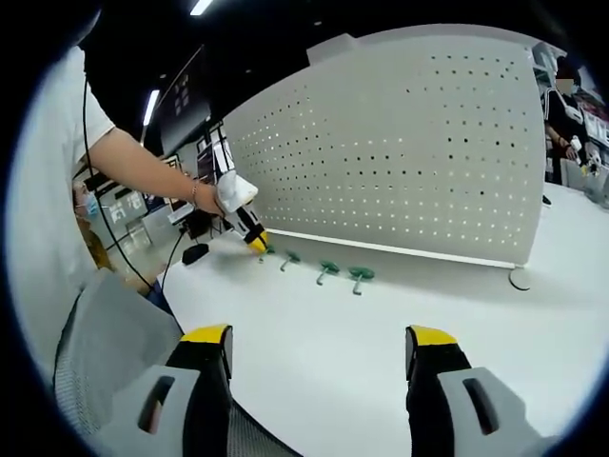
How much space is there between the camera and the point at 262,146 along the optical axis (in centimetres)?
44.3

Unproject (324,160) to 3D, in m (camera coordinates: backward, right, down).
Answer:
(-0.365, 0.017, -0.140)

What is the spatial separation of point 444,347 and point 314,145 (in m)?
0.372

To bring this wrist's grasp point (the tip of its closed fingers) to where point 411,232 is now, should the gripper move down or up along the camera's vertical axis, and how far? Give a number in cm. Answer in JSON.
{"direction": "up", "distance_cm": 5.7}

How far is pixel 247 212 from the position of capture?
0.446 metres

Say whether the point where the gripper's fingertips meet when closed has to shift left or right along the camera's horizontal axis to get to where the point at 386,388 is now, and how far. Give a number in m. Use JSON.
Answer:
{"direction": "right", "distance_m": 0.061}

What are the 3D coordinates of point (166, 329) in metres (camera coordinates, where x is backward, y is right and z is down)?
(-0.263, -0.277, 0.178)

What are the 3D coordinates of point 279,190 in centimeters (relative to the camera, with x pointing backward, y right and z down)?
(-48.1, -9.0, -10.5)

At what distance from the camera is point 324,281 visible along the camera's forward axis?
33.9cm

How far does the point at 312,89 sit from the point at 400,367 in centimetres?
43.8

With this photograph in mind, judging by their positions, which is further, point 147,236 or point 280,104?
point 147,236

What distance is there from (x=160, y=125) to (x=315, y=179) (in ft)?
3.587

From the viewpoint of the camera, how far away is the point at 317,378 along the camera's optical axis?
18.2cm

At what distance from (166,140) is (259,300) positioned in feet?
3.484

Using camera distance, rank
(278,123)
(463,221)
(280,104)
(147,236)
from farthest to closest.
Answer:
(147,236), (278,123), (280,104), (463,221)

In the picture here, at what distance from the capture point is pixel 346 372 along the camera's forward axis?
0.182 metres

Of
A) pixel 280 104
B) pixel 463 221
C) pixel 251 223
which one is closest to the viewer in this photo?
pixel 463 221

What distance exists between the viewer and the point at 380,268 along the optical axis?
33.5 cm

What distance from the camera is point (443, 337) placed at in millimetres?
82

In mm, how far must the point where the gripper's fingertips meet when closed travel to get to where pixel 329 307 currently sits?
163

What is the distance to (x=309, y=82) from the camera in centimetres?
29.3

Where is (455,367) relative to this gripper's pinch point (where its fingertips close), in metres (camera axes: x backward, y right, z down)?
(0.070, 0.050, 0.003)

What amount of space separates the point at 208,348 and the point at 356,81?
0.367 m

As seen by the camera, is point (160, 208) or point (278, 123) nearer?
point (278, 123)

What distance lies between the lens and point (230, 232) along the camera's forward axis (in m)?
0.672

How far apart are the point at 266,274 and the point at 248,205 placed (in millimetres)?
173

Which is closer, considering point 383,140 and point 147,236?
point 383,140
